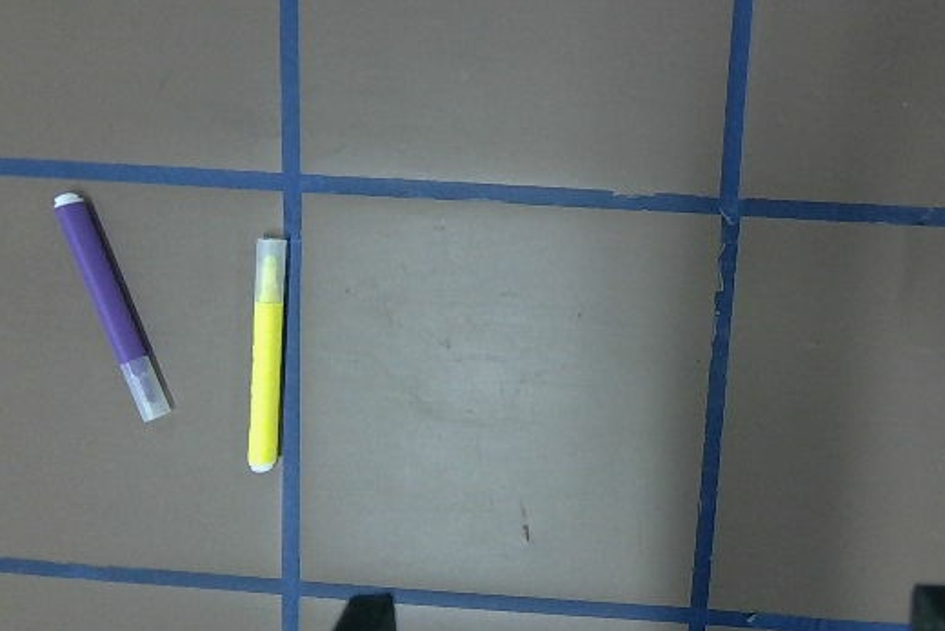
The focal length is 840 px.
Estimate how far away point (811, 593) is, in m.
0.489
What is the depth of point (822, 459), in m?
0.476
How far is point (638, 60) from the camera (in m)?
0.446
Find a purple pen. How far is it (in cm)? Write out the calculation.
Position in the image: (71, 210)
Edges: (64, 193), (157, 414)
Size in pixels = sqrt((157 - 64)**2 + (414 - 193)**2) = 240 px
Physical size ~ 13.3 cm
Depth = focal length * physical size / size in pixels = 840 * 13.3 / 240 = 46.5 cm
